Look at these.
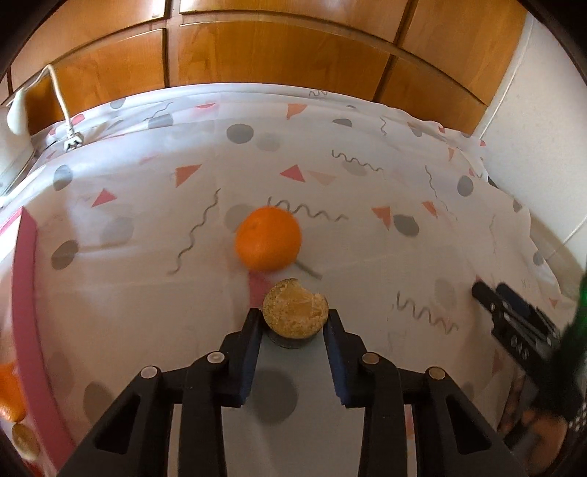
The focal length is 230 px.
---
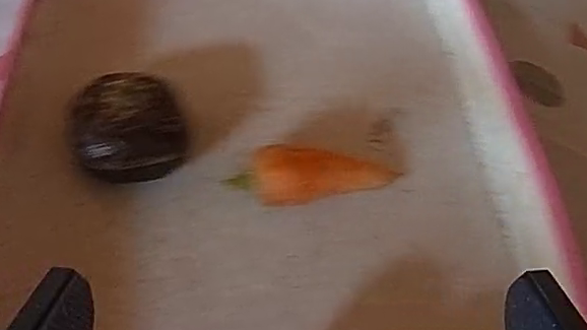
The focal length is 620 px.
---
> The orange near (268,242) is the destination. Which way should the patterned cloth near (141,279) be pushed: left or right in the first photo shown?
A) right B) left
A
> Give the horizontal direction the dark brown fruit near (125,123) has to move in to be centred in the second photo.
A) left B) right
B
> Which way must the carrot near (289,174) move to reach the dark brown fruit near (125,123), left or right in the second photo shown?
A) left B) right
A
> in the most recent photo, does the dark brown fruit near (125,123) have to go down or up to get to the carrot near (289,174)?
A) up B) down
B
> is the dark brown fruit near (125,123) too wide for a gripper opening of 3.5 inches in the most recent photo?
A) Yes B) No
B
